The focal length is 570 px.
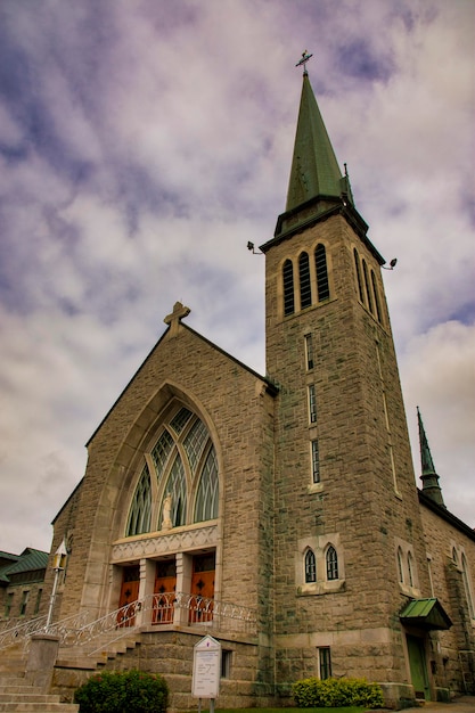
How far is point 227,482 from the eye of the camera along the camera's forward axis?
18859mm

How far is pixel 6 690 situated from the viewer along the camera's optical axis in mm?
11758

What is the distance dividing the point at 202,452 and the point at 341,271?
868cm

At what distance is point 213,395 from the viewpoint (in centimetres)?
2106

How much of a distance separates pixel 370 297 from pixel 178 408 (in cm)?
911

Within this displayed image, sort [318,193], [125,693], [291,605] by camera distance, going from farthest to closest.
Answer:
[318,193]
[291,605]
[125,693]

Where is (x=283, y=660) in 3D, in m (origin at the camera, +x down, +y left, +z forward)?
(8.56, -1.28, 16.16)

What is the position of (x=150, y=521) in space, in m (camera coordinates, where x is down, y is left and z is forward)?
(6.34, 3.33, 22.06)

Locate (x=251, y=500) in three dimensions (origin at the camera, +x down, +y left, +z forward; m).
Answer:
(4.52, -0.43, 17.95)

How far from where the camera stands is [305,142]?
29.7 meters

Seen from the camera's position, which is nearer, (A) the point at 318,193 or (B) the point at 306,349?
(B) the point at 306,349

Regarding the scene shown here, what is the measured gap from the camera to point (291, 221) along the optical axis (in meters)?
26.2

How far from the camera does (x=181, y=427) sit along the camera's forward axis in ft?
76.3

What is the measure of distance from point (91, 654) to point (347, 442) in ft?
30.4

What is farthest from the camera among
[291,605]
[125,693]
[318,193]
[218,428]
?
[318,193]

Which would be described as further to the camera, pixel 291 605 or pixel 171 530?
pixel 171 530

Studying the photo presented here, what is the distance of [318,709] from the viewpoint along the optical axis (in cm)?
1371

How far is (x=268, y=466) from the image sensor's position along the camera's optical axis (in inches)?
749

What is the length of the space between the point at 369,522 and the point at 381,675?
150 inches

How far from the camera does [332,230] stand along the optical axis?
23156 millimetres

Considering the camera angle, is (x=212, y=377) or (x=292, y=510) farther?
(x=212, y=377)

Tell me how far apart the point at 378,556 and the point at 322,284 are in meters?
10.7

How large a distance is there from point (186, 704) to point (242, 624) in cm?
368
